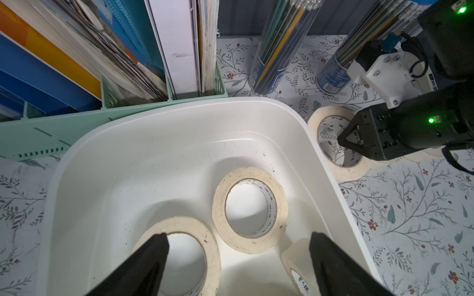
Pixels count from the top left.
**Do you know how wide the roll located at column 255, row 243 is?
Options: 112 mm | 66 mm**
112 mm

